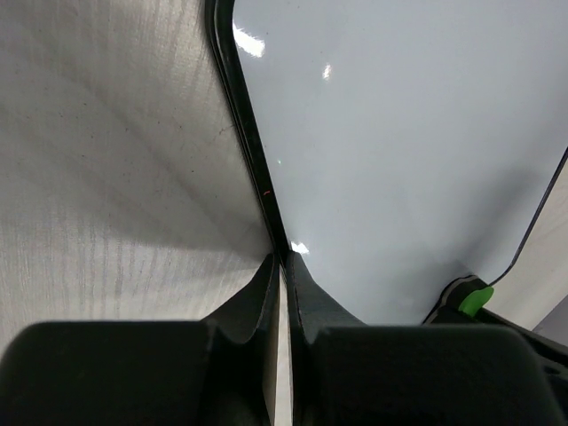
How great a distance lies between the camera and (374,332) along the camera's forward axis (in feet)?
0.109

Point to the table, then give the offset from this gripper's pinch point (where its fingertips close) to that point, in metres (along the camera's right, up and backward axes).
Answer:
(115, 204), offset (-0.047, 0.021, 0.050)

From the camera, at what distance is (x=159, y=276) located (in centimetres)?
12.3

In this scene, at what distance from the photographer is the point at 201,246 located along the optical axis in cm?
12.4

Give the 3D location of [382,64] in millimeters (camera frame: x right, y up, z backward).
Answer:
(32, 51, -115)

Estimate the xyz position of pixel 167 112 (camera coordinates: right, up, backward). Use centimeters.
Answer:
(-3.1, 2.8, -9.1)

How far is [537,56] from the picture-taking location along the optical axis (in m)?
0.149

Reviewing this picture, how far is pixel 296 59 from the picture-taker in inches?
3.94

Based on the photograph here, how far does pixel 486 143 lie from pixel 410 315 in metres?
0.136

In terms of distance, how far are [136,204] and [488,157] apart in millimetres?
165

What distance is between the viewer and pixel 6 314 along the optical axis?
0.105m

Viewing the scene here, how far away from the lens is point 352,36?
0.339 feet

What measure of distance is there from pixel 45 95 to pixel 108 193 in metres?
0.029

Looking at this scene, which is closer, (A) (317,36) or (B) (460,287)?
(A) (317,36)

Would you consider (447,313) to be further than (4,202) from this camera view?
Yes

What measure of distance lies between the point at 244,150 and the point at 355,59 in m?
0.045

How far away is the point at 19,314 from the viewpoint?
0.351ft

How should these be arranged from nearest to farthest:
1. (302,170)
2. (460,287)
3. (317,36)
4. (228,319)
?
1. (228,319)
2. (317,36)
3. (302,170)
4. (460,287)
